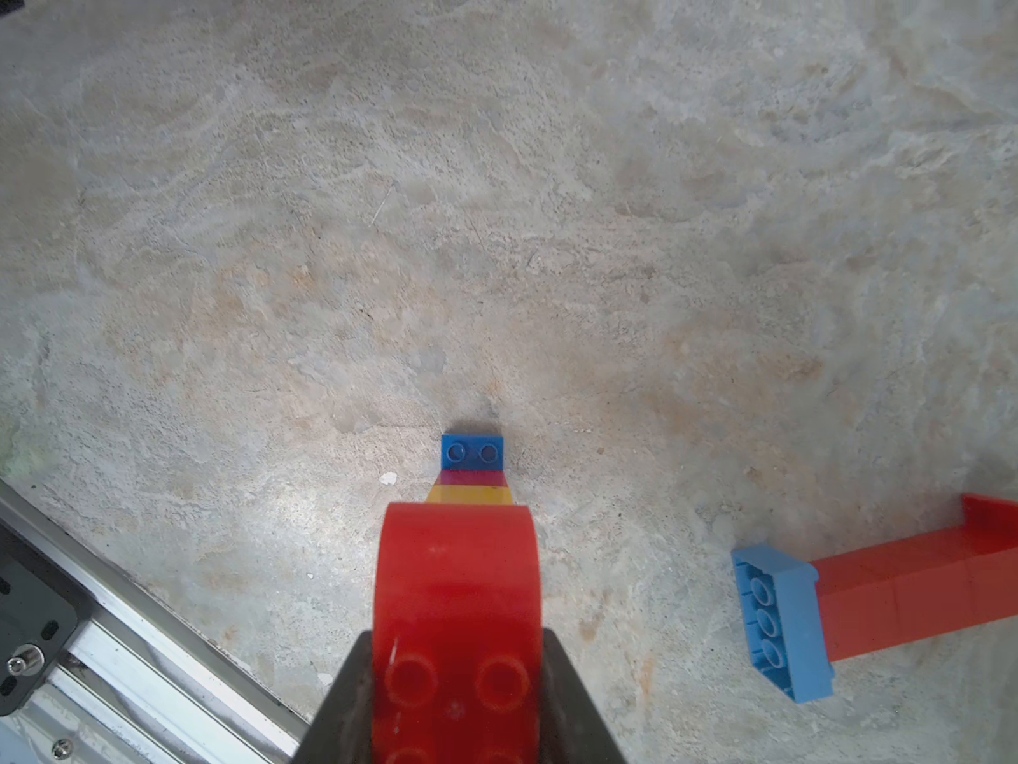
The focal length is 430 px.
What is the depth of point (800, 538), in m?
0.24
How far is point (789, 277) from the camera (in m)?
0.24
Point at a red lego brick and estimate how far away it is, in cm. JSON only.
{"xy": [457, 574], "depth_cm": 7.7}
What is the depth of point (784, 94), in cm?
23.5
